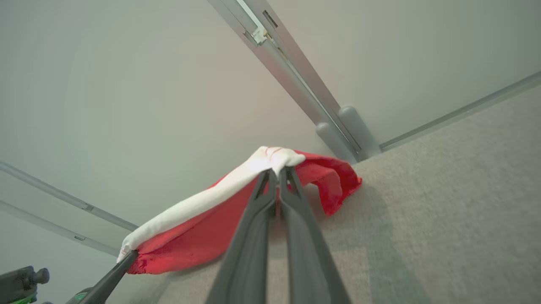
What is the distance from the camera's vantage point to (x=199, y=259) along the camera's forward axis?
25.8cm

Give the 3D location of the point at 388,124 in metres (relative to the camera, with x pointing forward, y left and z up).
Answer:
(0.501, -0.285, 0.066)

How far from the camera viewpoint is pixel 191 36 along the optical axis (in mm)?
394

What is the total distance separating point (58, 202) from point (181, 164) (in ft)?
1.861

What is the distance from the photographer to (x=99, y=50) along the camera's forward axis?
16.15 inches

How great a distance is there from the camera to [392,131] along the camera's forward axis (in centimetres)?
51.4

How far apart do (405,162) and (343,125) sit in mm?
346

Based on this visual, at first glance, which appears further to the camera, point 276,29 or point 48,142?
point 48,142

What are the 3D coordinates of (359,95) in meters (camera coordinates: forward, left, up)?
(0.461, -0.196, 0.126)

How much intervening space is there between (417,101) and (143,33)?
58.3 cm

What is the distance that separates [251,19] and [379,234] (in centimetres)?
39.4

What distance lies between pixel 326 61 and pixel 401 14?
14.4cm

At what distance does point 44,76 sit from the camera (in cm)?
44.5

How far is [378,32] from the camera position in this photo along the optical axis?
1.230 feet

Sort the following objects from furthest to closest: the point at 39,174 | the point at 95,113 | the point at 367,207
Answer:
1. the point at 39,174
2. the point at 95,113
3. the point at 367,207

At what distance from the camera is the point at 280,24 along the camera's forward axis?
0.382m

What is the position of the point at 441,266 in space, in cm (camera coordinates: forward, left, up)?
(11.4, -9.6, -6.5)

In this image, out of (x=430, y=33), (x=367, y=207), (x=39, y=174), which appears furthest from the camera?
(x=39, y=174)

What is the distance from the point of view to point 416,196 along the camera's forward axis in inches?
5.97

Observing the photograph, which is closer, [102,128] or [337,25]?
[337,25]

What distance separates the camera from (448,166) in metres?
0.152

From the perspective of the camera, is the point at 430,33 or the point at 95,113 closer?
the point at 430,33

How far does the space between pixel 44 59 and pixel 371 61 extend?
0.693 meters
